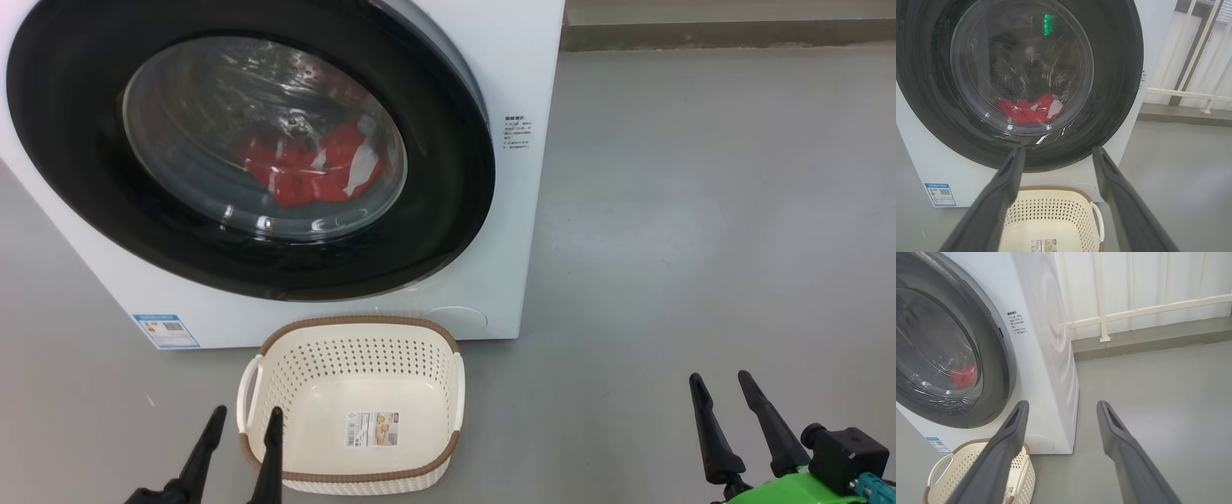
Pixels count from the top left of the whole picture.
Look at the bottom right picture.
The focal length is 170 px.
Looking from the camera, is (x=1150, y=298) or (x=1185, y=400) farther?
(x=1150, y=298)

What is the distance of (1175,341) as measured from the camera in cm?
116.4

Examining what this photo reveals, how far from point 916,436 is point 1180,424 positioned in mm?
1347

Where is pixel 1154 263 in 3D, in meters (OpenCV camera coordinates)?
(0.571, -0.722, 1.137)

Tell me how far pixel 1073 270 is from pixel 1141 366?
0.784 m

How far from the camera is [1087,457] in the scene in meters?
0.614

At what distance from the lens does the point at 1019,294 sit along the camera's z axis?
351 mm

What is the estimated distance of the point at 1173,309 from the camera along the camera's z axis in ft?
3.980

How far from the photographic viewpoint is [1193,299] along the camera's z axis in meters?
1.189

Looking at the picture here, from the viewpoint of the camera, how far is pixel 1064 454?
63.8cm

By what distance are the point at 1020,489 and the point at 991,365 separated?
0.326 m

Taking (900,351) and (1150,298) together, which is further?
(1150,298)

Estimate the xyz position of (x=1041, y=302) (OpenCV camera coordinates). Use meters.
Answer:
(-0.059, -0.192, 0.454)

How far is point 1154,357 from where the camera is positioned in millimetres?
1145

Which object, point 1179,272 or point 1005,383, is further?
point 1179,272

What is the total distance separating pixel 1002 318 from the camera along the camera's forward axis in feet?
1.242

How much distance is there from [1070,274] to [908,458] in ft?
4.784

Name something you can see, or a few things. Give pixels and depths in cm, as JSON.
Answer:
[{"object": "small dark notch", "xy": [1000, 332], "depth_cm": 36.2}]
